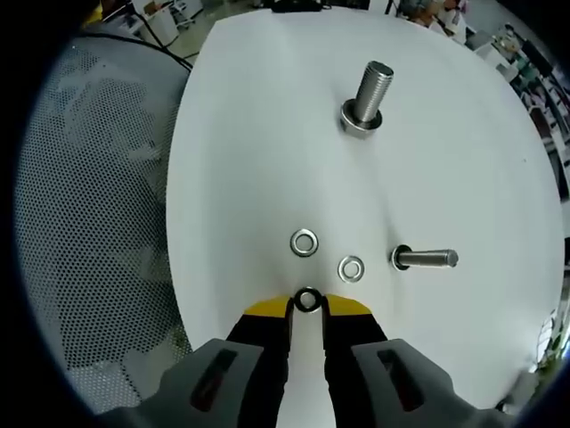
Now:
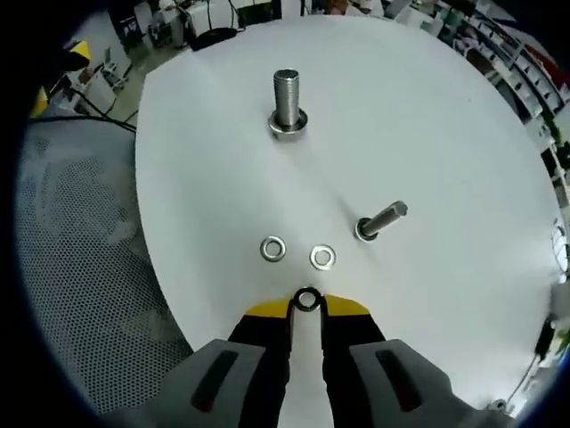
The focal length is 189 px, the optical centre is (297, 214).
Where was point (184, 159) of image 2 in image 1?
[237, 116]
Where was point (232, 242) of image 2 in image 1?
[262, 222]
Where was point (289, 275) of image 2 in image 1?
[312, 276]
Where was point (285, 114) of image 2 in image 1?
[362, 108]
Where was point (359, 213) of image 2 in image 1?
[401, 239]
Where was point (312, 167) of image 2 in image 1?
[371, 172]
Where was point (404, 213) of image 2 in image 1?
[454, 264]
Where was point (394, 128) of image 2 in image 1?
[455, 164]
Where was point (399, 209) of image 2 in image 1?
[450, 259]
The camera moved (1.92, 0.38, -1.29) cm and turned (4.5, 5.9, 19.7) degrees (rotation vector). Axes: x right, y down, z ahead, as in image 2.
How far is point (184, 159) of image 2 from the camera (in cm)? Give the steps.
Match in image 1: (237, 116)
Lens distortion: too large to triangulate
Estimated depth ≈ 16.9 cm
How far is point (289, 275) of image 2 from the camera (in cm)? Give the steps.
Match in image 1: (312, 276)
Lens distortion: small
Without the rotation = (312, 276) rotated by (-4.5, -5.9, -19.7) degrees = (316, 286)
Shift in x = 316 − 289 = 27 px
Pixels from centre = 316 − 297 = 19 px
Depth = (focal length × move right − pixels from centre × move ahead) / shift = (189 × 1.92 − 19 × (-1.29)) / 27 = (362.88 − (-24.51)) / 27 = 387.39 / 27 = 14.3 cm
